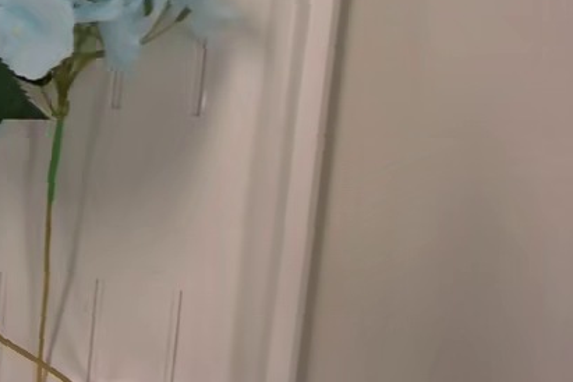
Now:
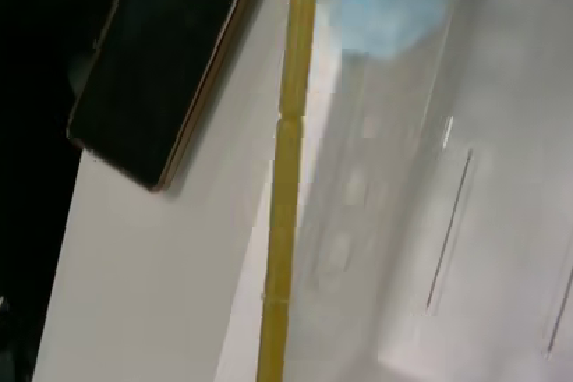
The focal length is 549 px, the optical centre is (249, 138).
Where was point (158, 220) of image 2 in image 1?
out of view
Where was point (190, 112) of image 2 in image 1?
out of view
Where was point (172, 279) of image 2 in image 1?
out of view
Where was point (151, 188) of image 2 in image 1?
out of view
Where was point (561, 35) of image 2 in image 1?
out of view
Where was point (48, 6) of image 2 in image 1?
out of view
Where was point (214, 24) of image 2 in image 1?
out of view
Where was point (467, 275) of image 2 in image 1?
out of view
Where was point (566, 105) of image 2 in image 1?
out of view
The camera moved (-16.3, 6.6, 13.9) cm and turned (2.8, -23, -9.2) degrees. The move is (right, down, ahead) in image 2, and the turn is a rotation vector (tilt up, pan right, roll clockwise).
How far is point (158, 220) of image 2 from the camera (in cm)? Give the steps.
Same point in image 1: out of view, so can't triangulate
Depth by eye ≈ 32.7 cm
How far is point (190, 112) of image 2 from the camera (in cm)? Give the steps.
Same point in image 1: out of view, so can't triangulate
Depth by eye ≈ 30.0 cm
